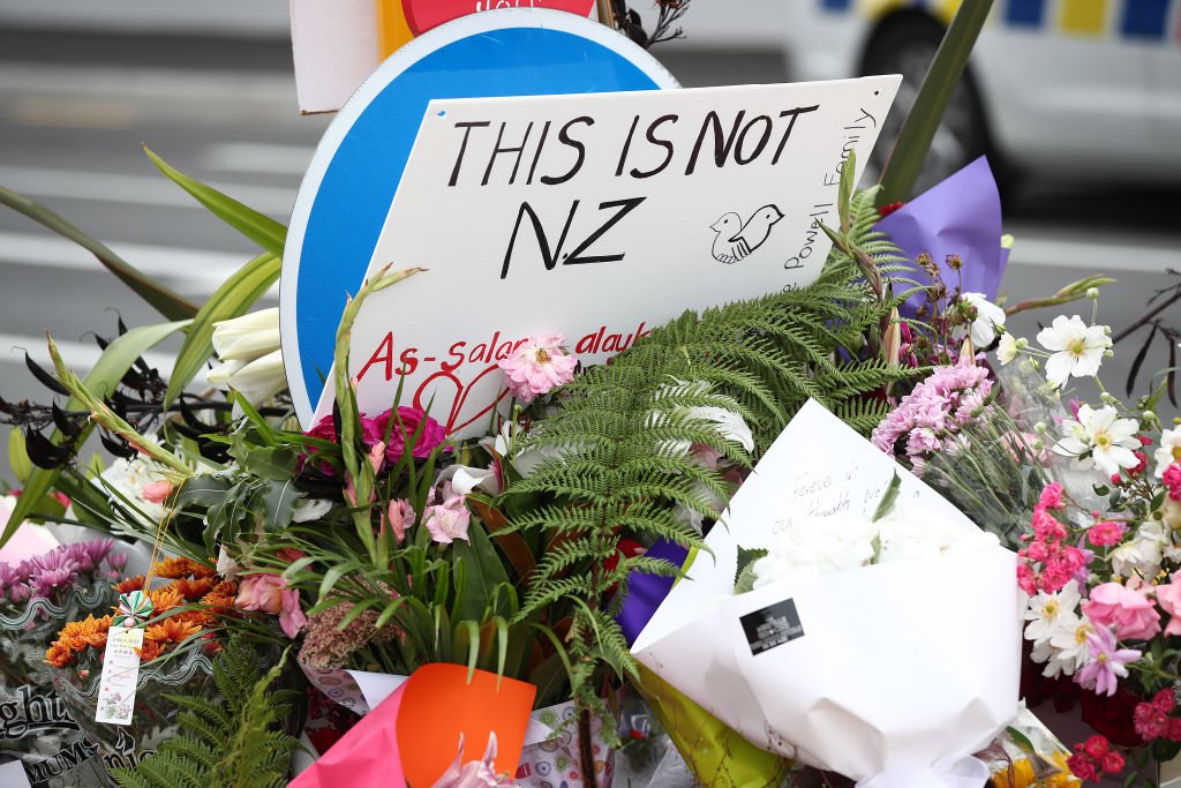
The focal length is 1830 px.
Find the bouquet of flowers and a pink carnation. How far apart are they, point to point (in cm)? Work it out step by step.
Bouquet of flowers: pixel (162, 655), depth ≈ 174.6 cm
Pink carnation: pixel (538, 366), depth ≈ 181.7 cm
Offset across the image ≈ 45.0 cm
Depth offset = 181.7 − 174.6 = 7.1 cm
Distance = √(offset across the image² + depth offset²) = √(45.0² + 7.1²) = 45.6 cm
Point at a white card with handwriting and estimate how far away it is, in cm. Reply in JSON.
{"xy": [595, 227], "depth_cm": 179.7}
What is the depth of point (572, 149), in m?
1.747
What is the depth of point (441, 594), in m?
1.675
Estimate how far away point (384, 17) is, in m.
2.080
